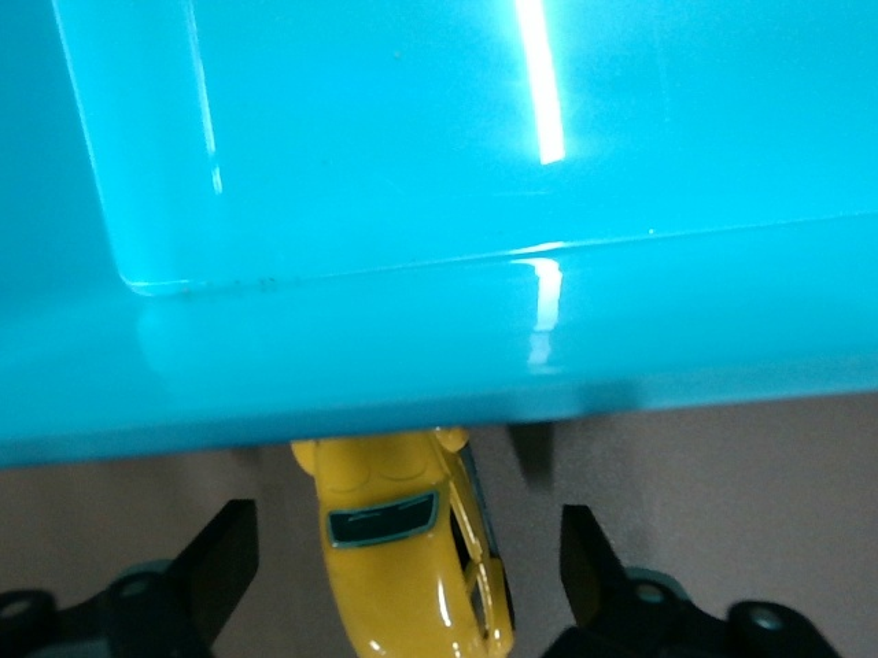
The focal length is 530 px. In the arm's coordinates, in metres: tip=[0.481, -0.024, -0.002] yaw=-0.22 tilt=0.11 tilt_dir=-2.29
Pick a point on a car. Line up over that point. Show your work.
Car: pixel (412, 549)
Where the gripper would land: (409, 535)
Gap right in the image ≈ 0.004 m
Gap up in the image ≈ 0.013 m, ignoring height (the point only appears below the landing spot because of the viewpoint)
Image right, in the arm's axes = (cos(yaw), sin(yaw)) = (cos(-0.22), sin(-0.22)) = (0.976, -0.218)
Image up, in the arm's axes = (-sin(yaw), cos(yaw)) = (0.218, 0.976)
Move = gap right * image right + gap up * image up = 0.004 * (0.976, -0.218) + 0.013 * (0.218, 0.976) = (0.007, 0.012) m
Target = tip + move = (0.481, -0.024) + (0.007, 0.012) = (0.488, -0.012) m
Length of the move = sqrt(0.007^2 + 0.012^2) = 0.014 m
Lined up to begin with (within 0.02 m)? 0.014 < 0.02, so yes
